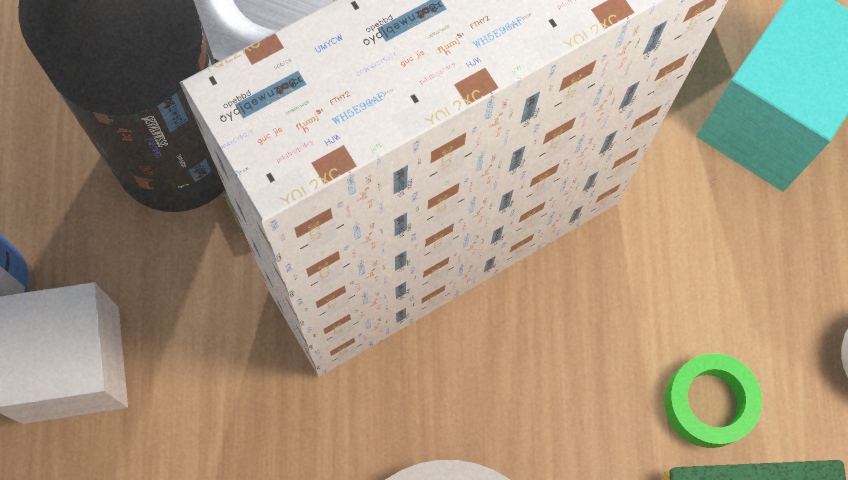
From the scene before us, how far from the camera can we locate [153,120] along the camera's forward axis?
592 millimetres

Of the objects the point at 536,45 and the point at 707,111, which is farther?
the point at 707,111

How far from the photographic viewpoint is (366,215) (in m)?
0.471

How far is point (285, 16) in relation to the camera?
754 millimetres

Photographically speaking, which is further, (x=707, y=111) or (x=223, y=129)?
(x=707, y=111)

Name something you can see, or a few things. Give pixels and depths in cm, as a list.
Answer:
- block (60, 354): 63.9 cm

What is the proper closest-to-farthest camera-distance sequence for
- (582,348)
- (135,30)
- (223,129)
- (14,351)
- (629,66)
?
(223,129) → (629,66) → (135,30) → (14,351) → (582,348)

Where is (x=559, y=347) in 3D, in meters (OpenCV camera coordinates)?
(0.077, 0.061, 0.704)

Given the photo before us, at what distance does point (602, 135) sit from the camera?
0.562 metres

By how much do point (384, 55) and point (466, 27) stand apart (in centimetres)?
3.0

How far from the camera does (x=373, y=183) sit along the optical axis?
441mm

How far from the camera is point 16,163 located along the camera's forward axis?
729 millimetres

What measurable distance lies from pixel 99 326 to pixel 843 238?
42.2 cm

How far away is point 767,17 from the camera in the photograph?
0.763 m

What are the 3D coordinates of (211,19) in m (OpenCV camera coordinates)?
(-0.127, -0.132, 0.744)

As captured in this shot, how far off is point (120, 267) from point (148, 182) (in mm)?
67

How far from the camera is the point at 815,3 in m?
0.672

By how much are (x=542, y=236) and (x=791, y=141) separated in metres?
0.144
